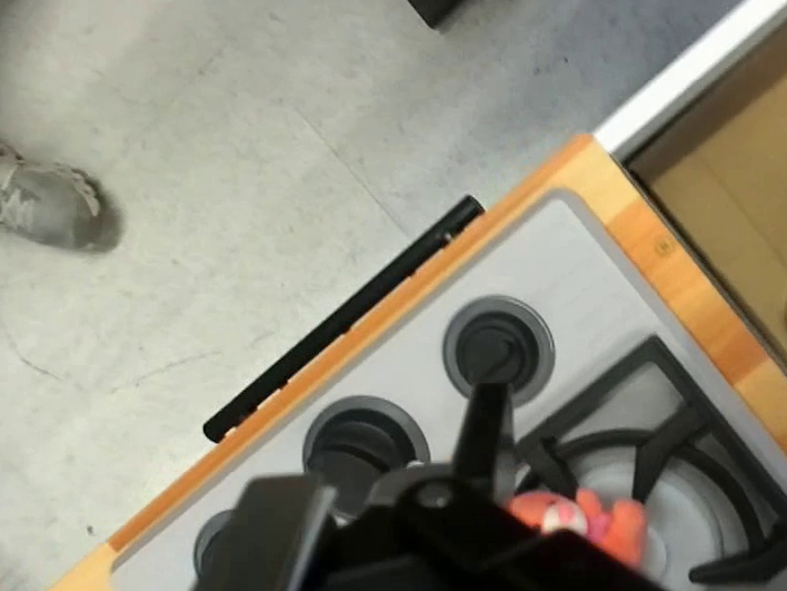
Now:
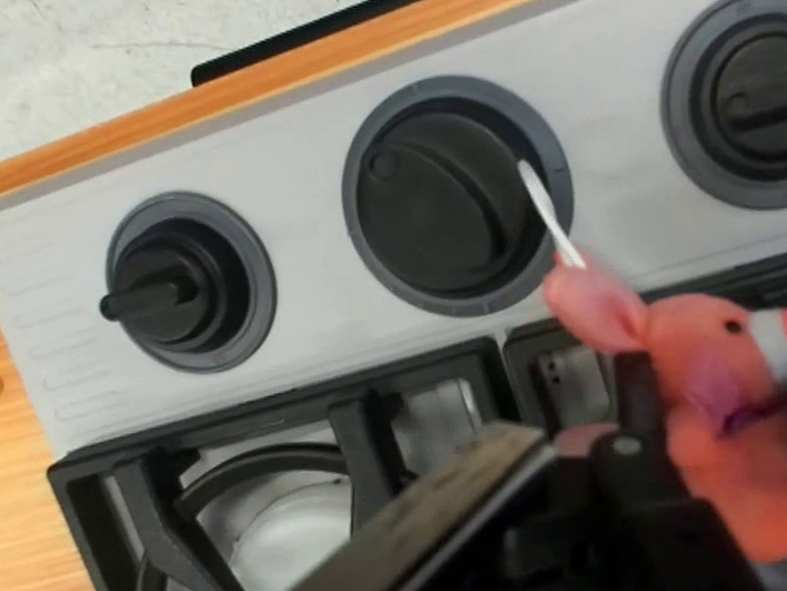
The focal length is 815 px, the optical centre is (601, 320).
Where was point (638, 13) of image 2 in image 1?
[417, 337]
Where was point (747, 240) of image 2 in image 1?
[518, 425]
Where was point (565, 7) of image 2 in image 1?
[381, 347]
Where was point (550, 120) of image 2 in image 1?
[396, 403]
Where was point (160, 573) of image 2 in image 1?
out of view
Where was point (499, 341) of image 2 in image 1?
hidden
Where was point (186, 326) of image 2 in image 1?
hidden
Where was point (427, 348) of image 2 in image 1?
hidden
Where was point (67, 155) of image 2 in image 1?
[153, 513]
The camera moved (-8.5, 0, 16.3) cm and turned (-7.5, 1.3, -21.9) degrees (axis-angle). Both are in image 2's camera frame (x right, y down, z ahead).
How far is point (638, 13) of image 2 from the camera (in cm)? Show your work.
Same point in image 1: (417, 337)
Lens distortion: small
Corrected for the turn = (417, 337) rotated by (7.5, -1.3, 21.9) degrees = (423, 157)
Parallax in x = 423 − 638 = -215 px
Pixels from centre = 423 − 601 = -178 px
Depth = (focal length × move right − pixels from centre × move ahead) ÷ parallax = (815 × (-8.5) − (-178) × 16.3) ÷ (-215) = (-6927.5 − (-2901.4)) ÷ (-215) = -4026.1 ÷ (-215) = 18.7 cm
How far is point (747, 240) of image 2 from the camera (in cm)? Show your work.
Same point in image 1: (518, 425)
Lens distortion: small
Corrected for the turn = (518, 425) rotated by (7.5, -1.3, 21.9) degrees = (487, 279)
Parallax in x = 487 − 747 = -260 px
Pixels from centre = 487 − 601 = -114 px
Depth = (focal length × move right − pixels from centre × move ahead) ÷ parallax = (815 × (-8.5) − (-114) × 16.3) ÷ (-260) = (-6927.5 − (-1858.2)) ÷ (-260) = -5069.3 ÷ (-260) = 19.5 cm
